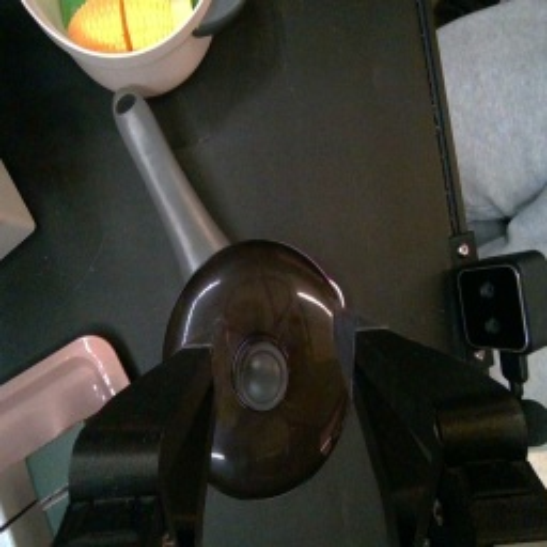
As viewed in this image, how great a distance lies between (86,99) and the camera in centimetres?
25.2

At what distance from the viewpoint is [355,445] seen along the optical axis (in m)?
0.263

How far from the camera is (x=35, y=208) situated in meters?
0.248
